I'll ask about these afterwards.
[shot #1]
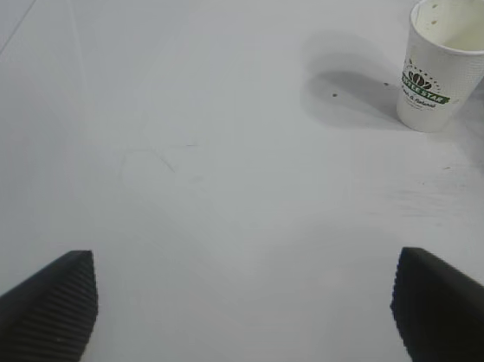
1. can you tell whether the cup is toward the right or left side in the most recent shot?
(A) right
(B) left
(A) right
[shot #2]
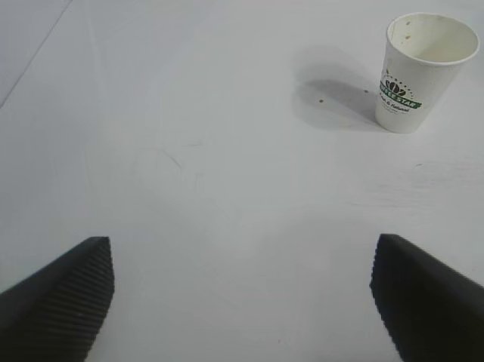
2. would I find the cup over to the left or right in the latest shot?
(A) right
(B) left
(A) right
